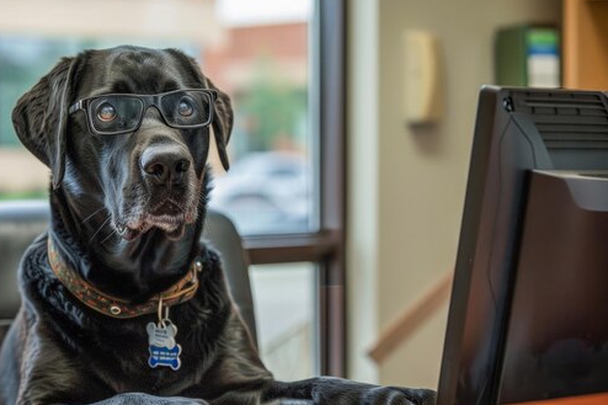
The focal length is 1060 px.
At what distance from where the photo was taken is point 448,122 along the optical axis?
3.31 m

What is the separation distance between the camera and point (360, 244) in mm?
3213

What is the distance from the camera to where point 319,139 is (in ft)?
10.7

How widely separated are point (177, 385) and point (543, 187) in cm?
52

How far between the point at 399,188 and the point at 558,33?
0.75 metres

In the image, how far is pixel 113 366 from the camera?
1.30 meters

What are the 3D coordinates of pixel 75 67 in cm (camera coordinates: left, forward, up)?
(28, 131, 17)

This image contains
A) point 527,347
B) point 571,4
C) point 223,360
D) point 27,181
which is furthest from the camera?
point 571,4

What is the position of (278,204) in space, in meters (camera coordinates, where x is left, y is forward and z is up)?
(0.08, 3.19, -0.01)

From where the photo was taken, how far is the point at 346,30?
10.5 ft

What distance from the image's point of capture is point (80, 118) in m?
1.30

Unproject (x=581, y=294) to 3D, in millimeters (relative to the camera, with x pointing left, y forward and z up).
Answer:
(-312, 1195, -104)

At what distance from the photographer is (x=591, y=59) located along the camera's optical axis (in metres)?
3.28

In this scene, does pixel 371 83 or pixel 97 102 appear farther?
pixel 371 83

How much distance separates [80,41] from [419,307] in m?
1.28

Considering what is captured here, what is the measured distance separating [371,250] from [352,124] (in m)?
0.39

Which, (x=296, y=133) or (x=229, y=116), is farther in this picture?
(x=296, y=133)

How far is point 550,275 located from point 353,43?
211 centimetres

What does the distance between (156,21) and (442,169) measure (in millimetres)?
993

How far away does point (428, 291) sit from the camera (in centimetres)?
328

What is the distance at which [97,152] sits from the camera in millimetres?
1301

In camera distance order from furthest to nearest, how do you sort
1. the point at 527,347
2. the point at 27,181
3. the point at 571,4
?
1. the point at 571,4
2. the point at 27,181
3. the point at 527,347

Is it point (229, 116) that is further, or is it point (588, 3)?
point (588, 3)
